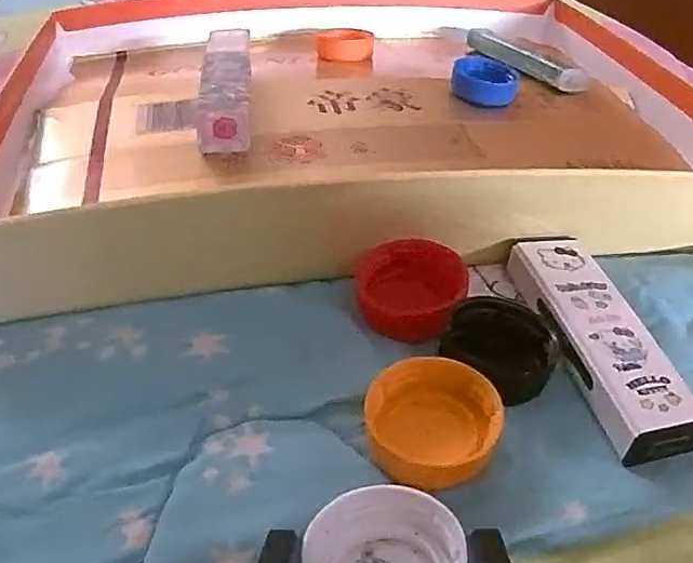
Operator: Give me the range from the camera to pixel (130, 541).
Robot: 12.3 centimetres.
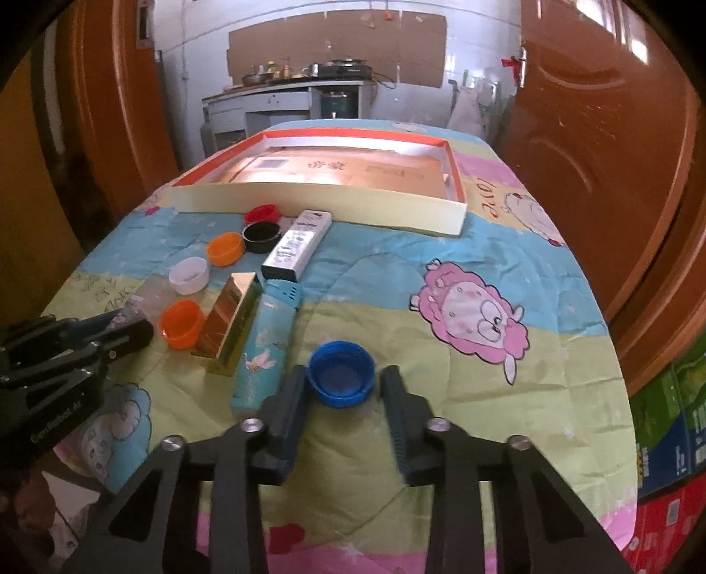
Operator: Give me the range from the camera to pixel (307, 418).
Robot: 11.3 centimetres.
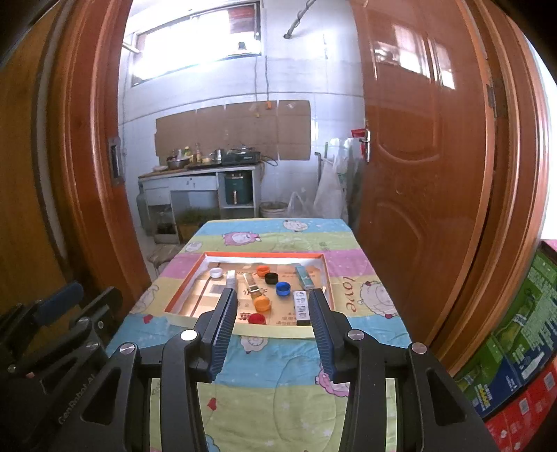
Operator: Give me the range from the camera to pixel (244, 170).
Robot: 184.9 centimetres.
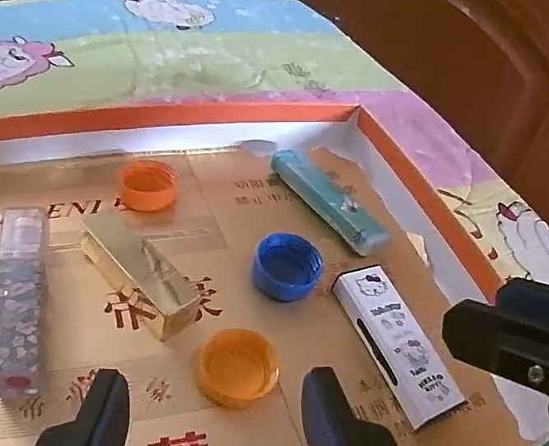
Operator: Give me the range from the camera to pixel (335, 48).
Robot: 48.9 centimetres.
